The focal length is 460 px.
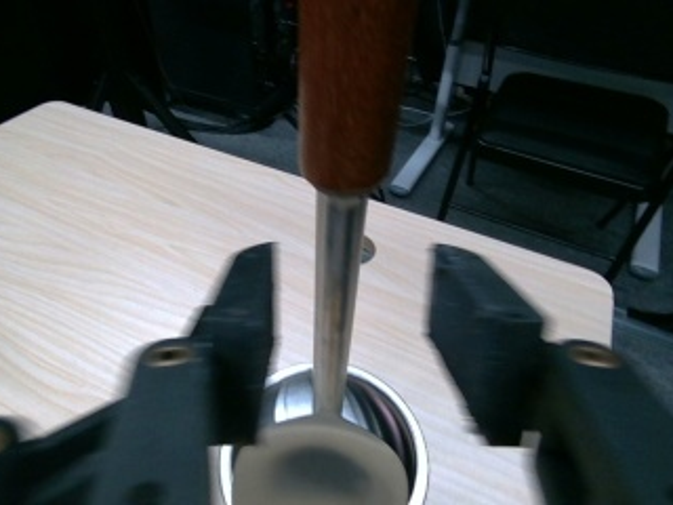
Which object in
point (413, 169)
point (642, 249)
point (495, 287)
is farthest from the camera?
point (413, 169)

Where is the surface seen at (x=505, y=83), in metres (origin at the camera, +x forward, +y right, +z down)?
(1.195, 0.434, -0.437)

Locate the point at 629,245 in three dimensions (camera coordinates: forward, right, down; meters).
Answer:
(1.058, 0.660, -0.017)

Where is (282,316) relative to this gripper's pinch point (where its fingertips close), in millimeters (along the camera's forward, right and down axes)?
(300, -52, 52)

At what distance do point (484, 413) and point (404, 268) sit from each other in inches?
15.13

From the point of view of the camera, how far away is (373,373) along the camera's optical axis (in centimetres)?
37.8

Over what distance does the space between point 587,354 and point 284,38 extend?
178.3cm

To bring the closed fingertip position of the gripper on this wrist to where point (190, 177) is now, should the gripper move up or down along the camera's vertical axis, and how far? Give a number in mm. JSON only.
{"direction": "up", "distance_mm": 98}

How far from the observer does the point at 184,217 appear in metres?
0.50

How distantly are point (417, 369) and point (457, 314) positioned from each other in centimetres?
31.2

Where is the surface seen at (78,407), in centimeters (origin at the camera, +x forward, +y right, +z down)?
(34.3, -20.0, 12.0)

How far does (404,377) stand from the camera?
0.38 m

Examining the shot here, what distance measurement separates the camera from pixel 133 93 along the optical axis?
141.6 centimetres

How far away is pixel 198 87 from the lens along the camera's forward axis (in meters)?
1.62

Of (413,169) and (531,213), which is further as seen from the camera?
(413,169)

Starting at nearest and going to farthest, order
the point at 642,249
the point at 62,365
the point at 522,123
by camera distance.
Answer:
the point at 62,365
the point at 522,123
the point at 642,249

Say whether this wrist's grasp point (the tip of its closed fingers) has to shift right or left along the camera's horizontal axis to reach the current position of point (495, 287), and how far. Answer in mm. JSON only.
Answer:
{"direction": "right", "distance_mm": 25}

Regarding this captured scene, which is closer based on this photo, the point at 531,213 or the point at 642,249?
the point at 642,249

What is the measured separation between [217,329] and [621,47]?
1074 mm

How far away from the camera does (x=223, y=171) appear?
562mm

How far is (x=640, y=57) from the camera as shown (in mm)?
892

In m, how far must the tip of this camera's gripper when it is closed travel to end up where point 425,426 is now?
0.28

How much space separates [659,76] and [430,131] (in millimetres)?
883

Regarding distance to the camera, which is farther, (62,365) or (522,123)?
(522,123)

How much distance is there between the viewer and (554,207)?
151.5 centimetres

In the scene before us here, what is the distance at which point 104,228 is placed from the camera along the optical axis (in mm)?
482

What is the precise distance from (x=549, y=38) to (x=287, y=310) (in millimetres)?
847
